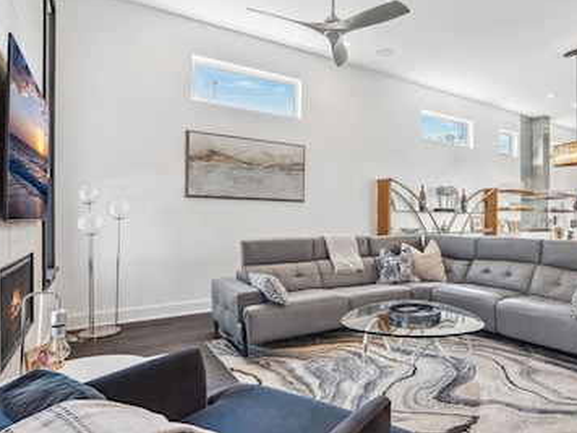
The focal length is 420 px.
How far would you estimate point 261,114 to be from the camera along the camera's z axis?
18.4ft

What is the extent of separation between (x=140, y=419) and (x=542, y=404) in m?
2.50

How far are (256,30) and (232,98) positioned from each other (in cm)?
89

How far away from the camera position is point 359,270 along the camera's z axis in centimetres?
462

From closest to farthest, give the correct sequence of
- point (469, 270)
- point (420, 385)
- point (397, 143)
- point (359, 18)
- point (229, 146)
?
1. point (420, 385)
2. point (359, 18)
3. point (469, 270)
4. point (229, 146)
5. point (397, 143)

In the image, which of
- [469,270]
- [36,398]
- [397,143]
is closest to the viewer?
[36,398]

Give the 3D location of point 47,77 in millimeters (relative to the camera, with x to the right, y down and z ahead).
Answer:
(-2074, -1251, 4205)

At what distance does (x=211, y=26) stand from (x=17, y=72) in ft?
11.0

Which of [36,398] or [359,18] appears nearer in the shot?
[36,398]

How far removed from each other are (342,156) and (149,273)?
304 centimetres

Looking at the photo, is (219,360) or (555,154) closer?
(219,360)

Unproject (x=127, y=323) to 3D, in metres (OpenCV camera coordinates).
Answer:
(-1.63, 1.13, 4.88)

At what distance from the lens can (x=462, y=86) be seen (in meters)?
6.96

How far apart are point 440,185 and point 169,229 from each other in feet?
15.2

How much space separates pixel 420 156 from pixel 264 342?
15.3 ft

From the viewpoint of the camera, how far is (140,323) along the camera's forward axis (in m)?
4.88

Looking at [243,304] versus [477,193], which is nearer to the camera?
[243,304]

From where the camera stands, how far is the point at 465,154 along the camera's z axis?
25.0 ft

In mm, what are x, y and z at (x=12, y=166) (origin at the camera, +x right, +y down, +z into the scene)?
(-1264, -242, 2267)

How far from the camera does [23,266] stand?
2857mm

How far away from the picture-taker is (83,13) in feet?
15.6

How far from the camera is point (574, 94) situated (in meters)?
6.87

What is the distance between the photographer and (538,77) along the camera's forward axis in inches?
243
